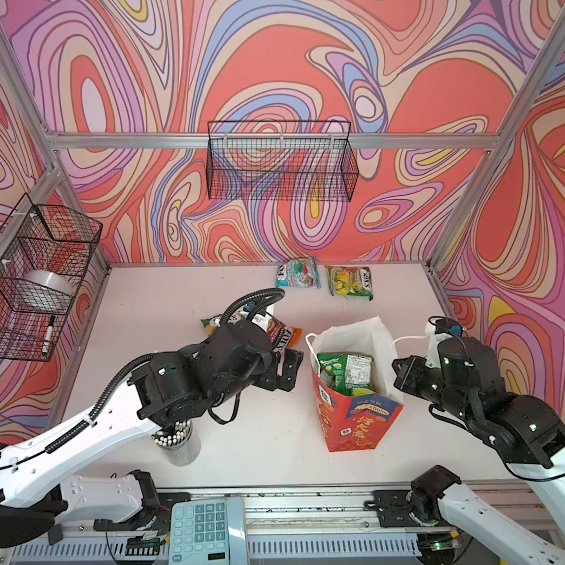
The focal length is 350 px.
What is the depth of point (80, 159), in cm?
96.8
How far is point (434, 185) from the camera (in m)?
1.061
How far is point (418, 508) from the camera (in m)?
0.673
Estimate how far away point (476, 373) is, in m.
0.470
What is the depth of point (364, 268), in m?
1.200
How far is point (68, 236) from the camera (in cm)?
101.5
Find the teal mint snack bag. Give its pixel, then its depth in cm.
(302, 272), 117.1 cm
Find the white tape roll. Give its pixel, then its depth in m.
(41, 290), 0.711 m
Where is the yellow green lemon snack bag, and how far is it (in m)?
(343, 281), 1.146 m
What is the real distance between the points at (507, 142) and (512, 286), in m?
0.383
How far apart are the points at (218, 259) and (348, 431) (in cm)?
74.8
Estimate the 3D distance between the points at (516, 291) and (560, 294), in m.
0.134
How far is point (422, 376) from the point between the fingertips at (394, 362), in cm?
11.1
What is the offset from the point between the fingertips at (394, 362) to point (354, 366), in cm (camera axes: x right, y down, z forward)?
-5.2, 2.9, 10.1
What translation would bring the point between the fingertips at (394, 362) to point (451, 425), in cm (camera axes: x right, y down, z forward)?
1.7, 6.5, -17.1
